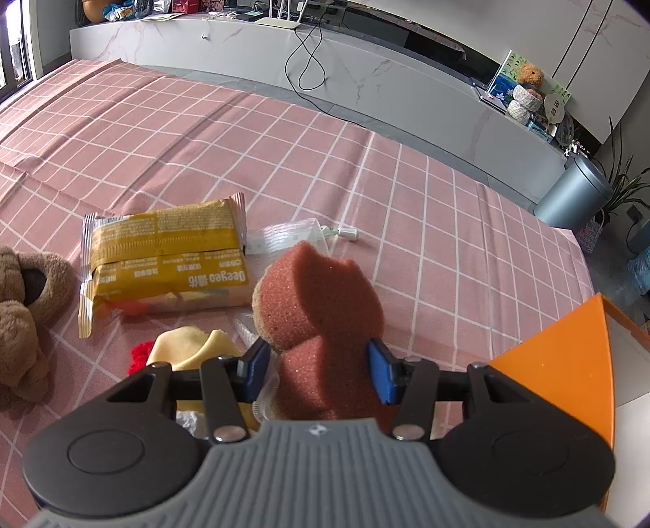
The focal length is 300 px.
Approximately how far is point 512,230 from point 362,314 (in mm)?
294

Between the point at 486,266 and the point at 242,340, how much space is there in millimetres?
237

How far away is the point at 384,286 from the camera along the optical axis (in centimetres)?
23.1

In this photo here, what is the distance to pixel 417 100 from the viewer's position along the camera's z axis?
1.10m

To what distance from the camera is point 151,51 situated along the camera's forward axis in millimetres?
1141

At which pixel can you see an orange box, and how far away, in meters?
[568, 365], 0.119 meters

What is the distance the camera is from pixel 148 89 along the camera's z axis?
0.33m

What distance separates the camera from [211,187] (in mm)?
248

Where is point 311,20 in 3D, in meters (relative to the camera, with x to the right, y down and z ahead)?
(-0.044, -1.195, 1.078)

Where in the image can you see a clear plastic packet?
(293,237)

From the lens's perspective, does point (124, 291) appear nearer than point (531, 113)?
Yes

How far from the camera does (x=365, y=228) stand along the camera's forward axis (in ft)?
0.85

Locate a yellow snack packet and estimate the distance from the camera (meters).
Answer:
[166, 252], 0.165 meters

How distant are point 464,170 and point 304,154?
1.16 metres

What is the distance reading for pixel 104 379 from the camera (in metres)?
0.14

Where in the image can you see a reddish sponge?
(321,308)

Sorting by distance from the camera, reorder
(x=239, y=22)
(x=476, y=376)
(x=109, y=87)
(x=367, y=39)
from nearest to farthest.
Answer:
(x=476, y=376) → (x=109, y=87) → (x=239, y=22) → (x=367, y=39)

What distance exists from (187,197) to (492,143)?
4.413 feet

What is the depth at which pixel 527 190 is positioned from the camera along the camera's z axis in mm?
1207

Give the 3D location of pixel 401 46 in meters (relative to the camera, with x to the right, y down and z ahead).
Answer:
(0.384, -1.078, 1.119)

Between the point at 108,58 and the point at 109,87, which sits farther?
the point at 108,58
